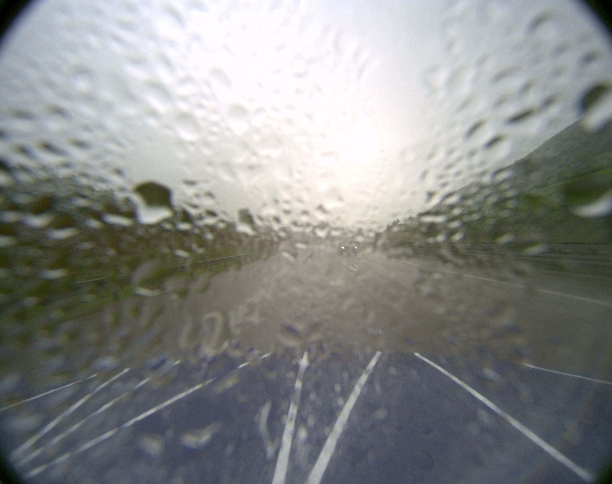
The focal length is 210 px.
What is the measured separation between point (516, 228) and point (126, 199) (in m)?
53.5

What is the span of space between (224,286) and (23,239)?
359 inches

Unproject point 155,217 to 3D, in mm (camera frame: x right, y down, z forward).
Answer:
(-13743, -2414, 19419)

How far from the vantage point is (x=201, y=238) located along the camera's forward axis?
24738 mm

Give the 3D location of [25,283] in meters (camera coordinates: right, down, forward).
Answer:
(-9.53, 1.30, 7.27)

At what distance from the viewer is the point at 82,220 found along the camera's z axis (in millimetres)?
13116

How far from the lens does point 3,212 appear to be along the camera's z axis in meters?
9.82

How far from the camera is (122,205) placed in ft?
55.8

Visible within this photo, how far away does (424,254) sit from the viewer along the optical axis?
19701 millimetres

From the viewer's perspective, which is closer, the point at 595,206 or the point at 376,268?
the point at 376,268

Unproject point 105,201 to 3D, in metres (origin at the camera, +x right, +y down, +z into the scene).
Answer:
(-14.69, -3.13, 15.61)

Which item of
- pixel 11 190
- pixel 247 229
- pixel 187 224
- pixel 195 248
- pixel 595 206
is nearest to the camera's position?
pixel 11 190

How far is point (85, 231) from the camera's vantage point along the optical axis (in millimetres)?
12490

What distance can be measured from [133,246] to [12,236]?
16.8ft

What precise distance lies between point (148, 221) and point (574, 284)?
2626 centimetres

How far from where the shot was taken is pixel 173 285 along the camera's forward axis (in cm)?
950

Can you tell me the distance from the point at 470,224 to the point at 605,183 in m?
23.7

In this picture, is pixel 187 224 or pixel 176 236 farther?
pixel 187 224

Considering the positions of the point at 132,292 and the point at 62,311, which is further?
the point at 132,292

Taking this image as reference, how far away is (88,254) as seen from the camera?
1066cm

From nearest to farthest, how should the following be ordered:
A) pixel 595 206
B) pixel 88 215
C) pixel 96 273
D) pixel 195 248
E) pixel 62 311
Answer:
pixel 62 311, pixel 96 273, pixel 88 215, pixel 195 248, pixel 595 206

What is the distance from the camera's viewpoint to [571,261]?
8.48 meters

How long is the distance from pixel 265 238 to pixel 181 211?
3362cm
